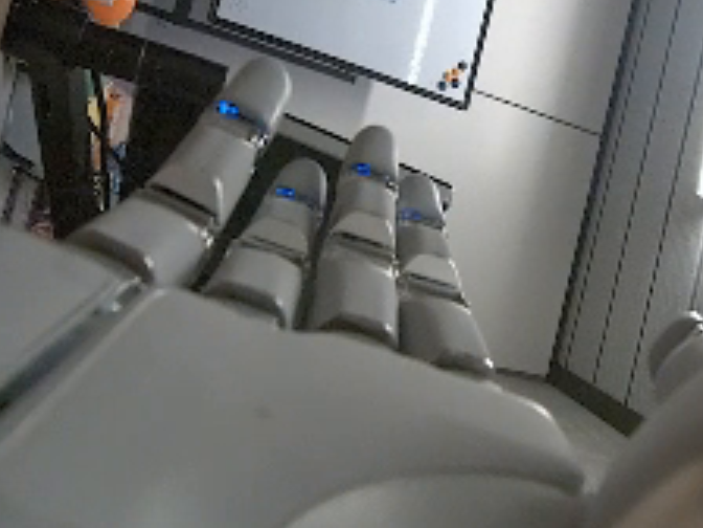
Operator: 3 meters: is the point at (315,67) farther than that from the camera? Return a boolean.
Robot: false
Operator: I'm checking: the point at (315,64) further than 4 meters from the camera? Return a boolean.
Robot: false
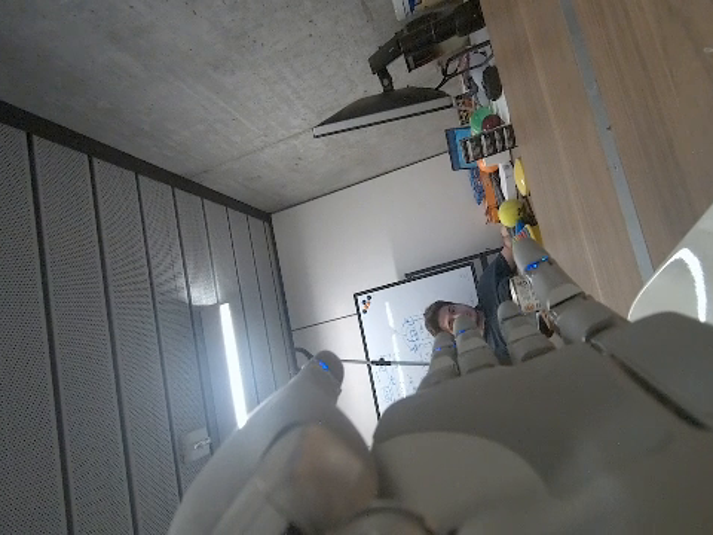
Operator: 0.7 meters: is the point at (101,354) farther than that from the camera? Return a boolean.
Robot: true
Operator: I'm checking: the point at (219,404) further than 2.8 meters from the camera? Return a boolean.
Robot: false
